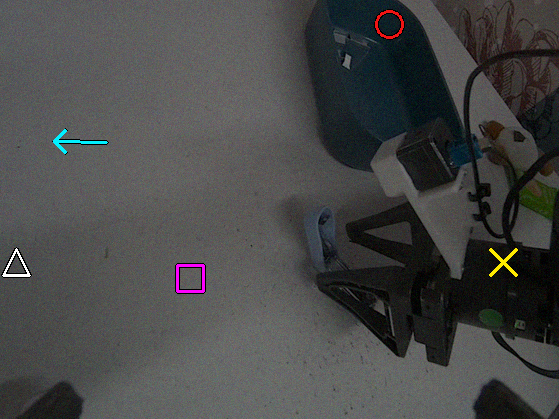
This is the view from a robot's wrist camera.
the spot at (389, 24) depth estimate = 542 mm
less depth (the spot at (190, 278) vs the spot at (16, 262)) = the spot at (16, 262)
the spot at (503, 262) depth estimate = 265 mm
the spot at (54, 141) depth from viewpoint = 311 mm
